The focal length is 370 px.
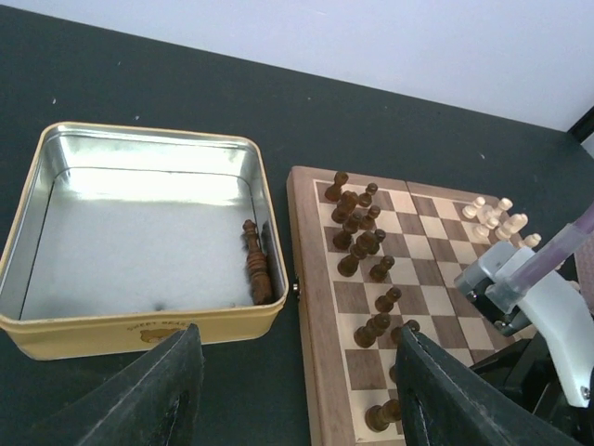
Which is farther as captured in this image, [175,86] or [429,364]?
[175,86]

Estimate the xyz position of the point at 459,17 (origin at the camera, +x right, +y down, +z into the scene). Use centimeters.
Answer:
(26.3, -33.9, 58.5)

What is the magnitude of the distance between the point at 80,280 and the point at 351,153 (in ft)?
1.135

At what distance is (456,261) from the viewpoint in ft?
1.243

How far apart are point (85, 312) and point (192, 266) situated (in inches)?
3.42

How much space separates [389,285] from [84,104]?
38.2 cm

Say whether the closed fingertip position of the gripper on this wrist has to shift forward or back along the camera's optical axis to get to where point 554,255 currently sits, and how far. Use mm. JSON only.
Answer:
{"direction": "forward", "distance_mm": 73}

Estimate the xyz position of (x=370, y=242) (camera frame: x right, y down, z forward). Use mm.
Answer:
(58, 14, 293)

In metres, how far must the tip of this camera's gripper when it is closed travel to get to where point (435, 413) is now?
0.036

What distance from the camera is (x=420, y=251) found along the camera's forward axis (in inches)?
14.71

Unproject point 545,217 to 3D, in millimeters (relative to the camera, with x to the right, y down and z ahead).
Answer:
(363, -11, 528)

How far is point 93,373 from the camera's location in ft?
0.803

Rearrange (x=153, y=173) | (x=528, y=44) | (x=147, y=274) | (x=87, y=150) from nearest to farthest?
(x=147, y=274) → (x=87, y=150) → (x=153, y=173) → (x=528, y=44)

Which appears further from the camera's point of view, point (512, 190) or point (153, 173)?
point (512, 190)

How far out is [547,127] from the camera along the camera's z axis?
0.787 m

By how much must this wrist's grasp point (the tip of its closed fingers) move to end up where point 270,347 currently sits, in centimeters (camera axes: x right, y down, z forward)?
(-2.3, 6.4, 19.6)

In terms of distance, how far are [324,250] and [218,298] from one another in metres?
0.105

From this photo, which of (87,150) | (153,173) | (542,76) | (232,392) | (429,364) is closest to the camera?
(429,364)

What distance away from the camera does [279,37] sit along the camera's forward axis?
582 millimetres

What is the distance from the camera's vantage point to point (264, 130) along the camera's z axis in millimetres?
466

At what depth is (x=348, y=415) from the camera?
25.2 cm

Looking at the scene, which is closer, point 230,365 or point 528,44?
point 230,365

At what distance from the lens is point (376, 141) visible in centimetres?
52.4

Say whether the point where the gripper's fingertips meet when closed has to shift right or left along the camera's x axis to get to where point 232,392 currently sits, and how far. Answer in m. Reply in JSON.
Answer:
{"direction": "left", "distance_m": 0.048}

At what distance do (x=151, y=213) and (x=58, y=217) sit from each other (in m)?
0.075

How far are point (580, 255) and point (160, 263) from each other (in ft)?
1.705

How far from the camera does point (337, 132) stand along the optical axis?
0.510m
